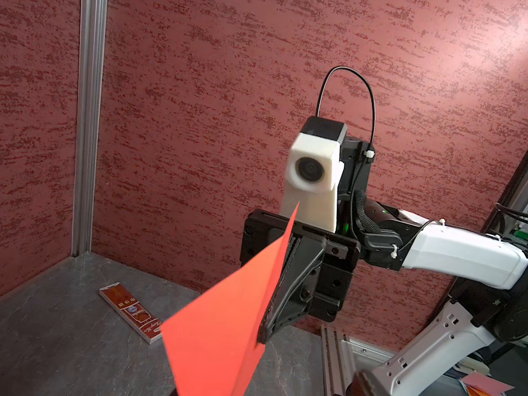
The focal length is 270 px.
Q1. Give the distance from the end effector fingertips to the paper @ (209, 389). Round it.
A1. It measures 3 cm.

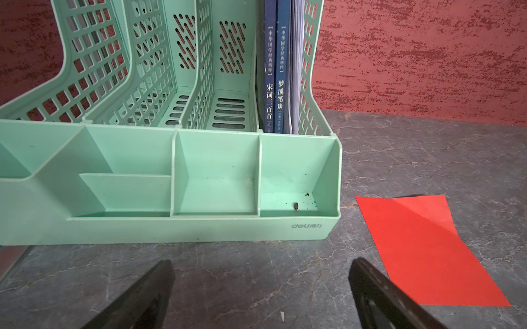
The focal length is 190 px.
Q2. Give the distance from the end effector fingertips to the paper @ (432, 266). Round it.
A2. It measures 23 cm.

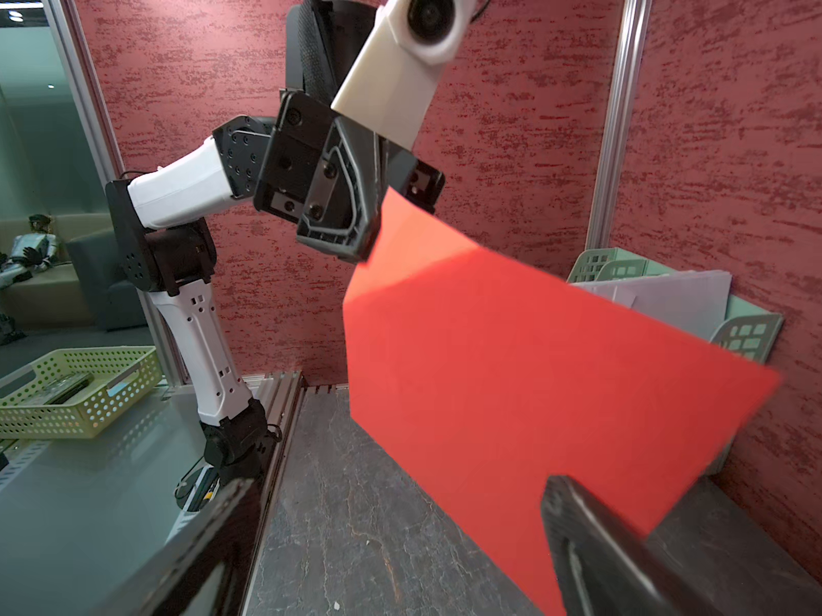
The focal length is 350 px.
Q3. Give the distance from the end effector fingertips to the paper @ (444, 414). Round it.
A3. It measures 3 cm.

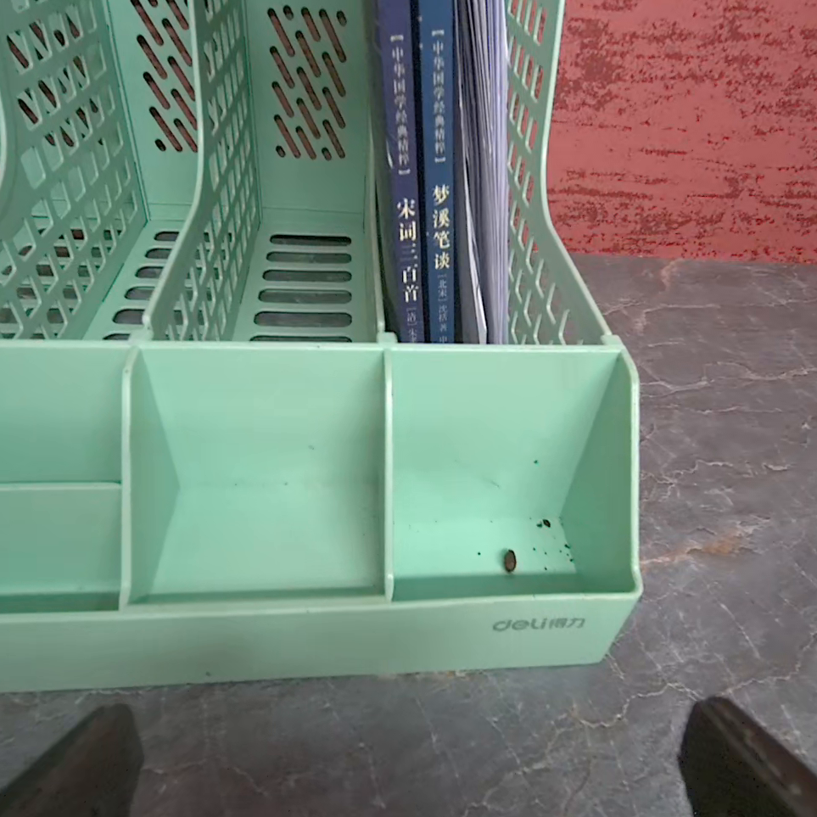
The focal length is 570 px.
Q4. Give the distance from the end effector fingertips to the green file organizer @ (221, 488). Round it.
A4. It measures 14 cm.

